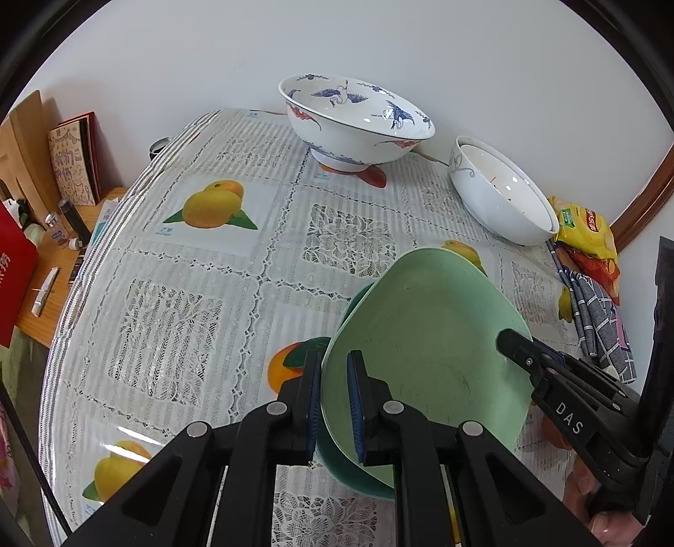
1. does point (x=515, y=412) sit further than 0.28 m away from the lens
Nope
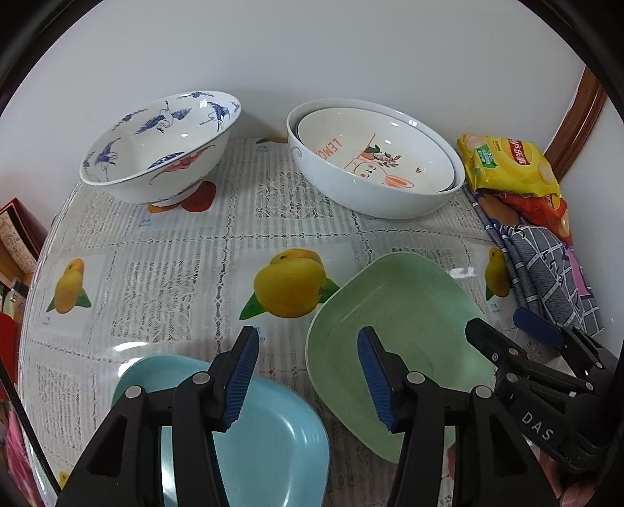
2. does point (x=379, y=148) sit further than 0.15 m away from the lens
Yep
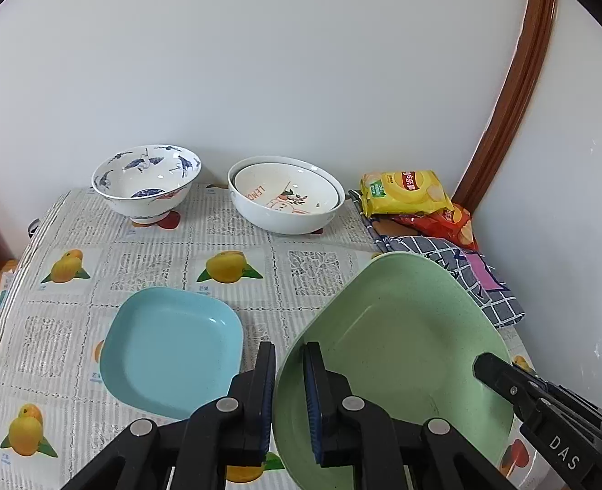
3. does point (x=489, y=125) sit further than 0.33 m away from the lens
Yep
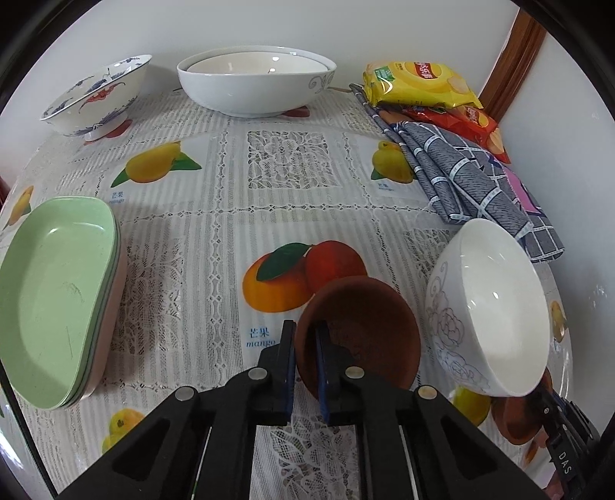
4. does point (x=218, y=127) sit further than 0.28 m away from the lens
Nope
